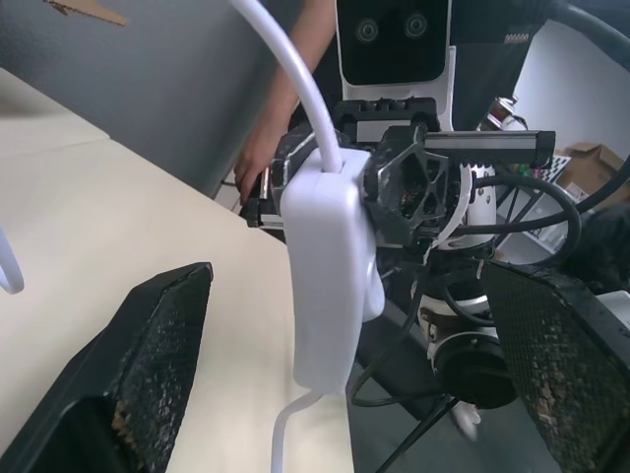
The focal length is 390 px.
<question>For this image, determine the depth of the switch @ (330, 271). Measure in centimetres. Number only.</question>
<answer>7.5</answer>
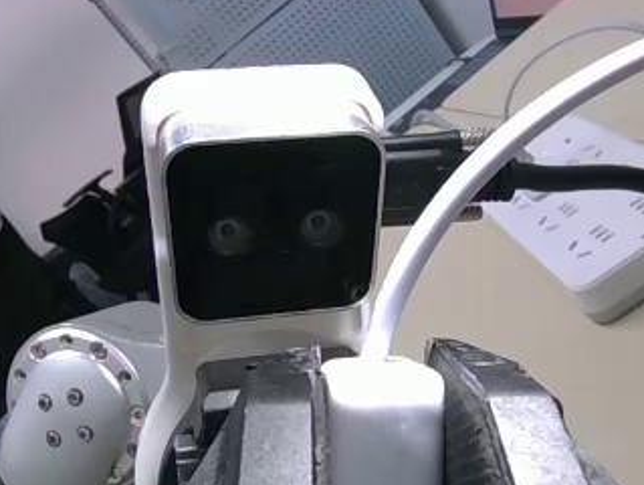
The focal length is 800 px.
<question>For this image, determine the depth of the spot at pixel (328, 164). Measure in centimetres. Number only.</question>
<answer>14.9</answer>
